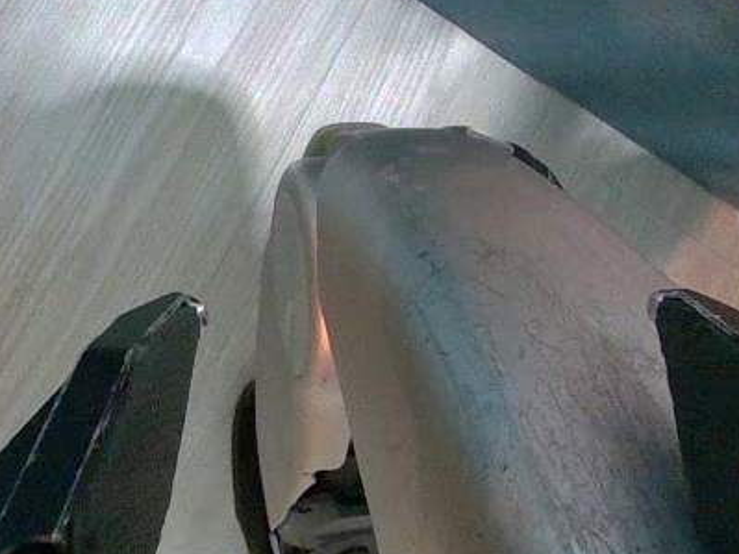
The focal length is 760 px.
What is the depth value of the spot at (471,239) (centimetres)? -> It's about 15.2 centimetres away.
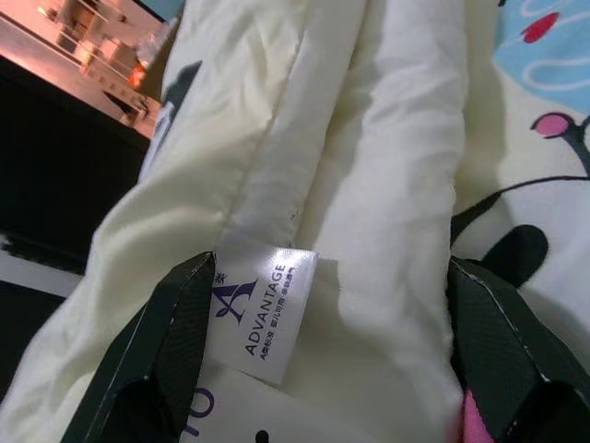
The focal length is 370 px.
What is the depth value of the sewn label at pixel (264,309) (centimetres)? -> It's about 10.4 centimetres away.
